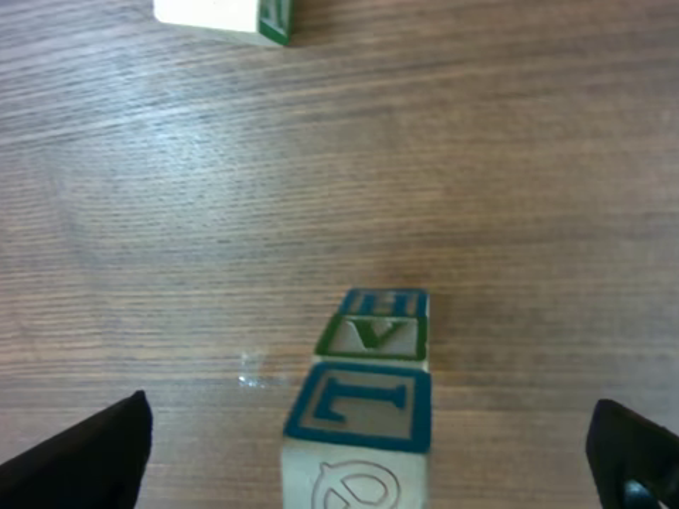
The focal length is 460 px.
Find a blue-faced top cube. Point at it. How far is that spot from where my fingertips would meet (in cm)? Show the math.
Where the fingertips would meet: pixel (368, 421), depth ≈ 9.5 cm
Blue-faced top cube: pixel (368, 301), depth ≈ 15.4 cm
Forward = object depth − fingertip depth = 15.4 − 9.5 = 5.9 cm
Right of the fingertips ≈ 0.0 cm
Down from the fingertips ≈ -1.8 cm
Straight-line distance = √(forward² + right² + down²) = √(5.9² + 0.0² + (-1.8)²) = 6.2 cm
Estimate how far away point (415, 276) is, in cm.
17.1
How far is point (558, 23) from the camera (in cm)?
14.4
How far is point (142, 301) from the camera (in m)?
0.189
